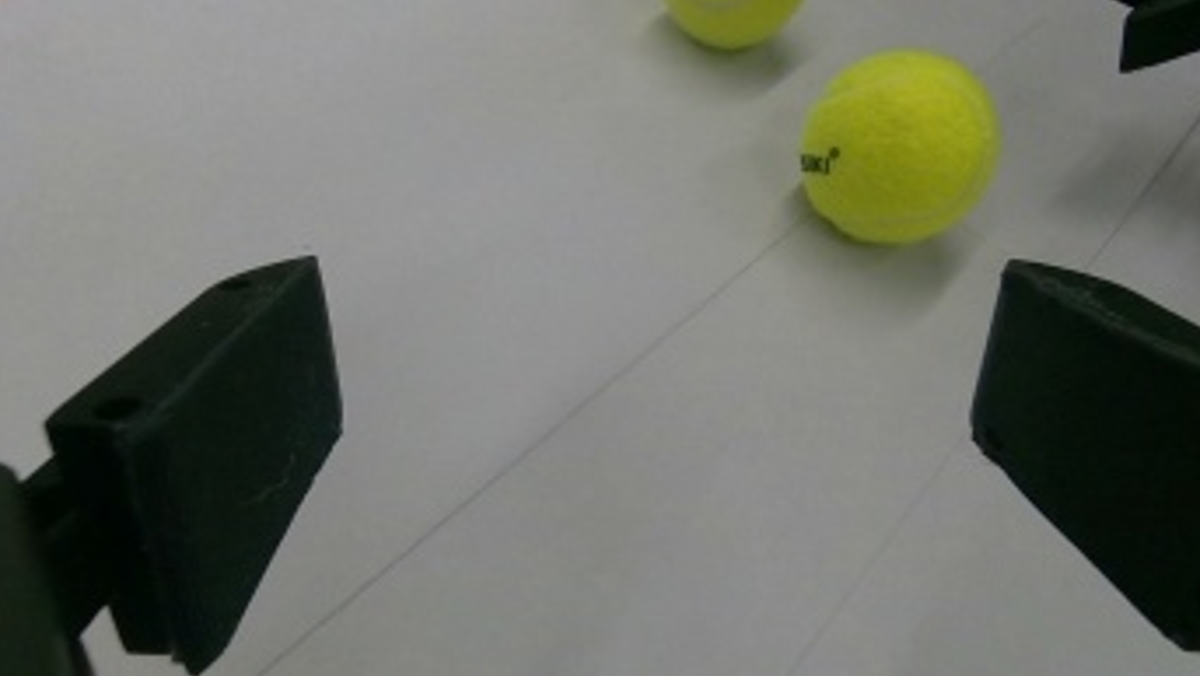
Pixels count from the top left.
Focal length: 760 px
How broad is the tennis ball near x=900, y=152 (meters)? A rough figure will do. Approx. 0.06 m
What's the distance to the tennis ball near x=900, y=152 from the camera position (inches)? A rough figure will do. Approx. 10 in
